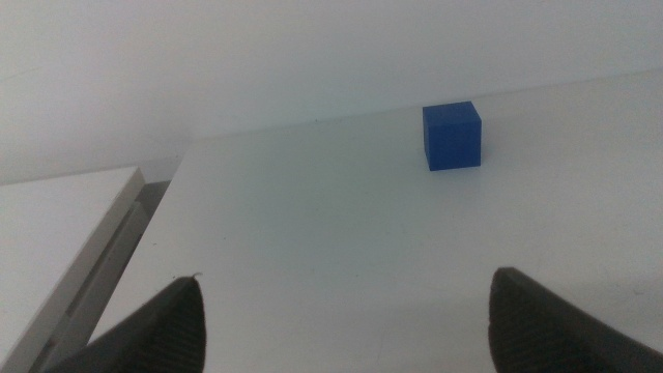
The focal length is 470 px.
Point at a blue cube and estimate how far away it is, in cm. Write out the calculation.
Position in the image: (452, 120)
Edges: (449, 104), (456, 167)
Size in the image = √((456 - 449)² + (167 - 104)²) = 63 px
True size ≈ 6.3 cm
Distance = focal length · true size / size in the image = 470 · 6.3 / 63 = 47.0 cm
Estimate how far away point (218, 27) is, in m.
0.563
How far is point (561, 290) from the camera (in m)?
0.323
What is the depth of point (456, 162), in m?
0.467
